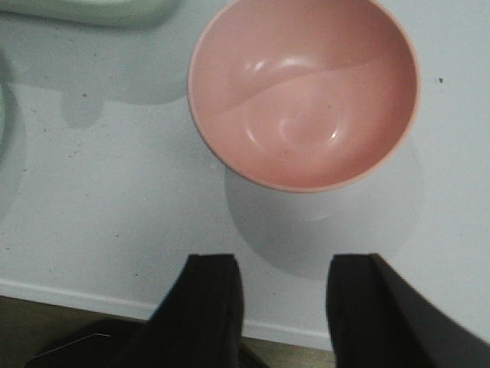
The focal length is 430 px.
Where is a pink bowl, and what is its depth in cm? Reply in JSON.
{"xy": [305, 82], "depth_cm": 29.7}
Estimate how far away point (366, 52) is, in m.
0.282
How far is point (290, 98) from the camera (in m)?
0.295
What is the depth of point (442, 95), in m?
0.306
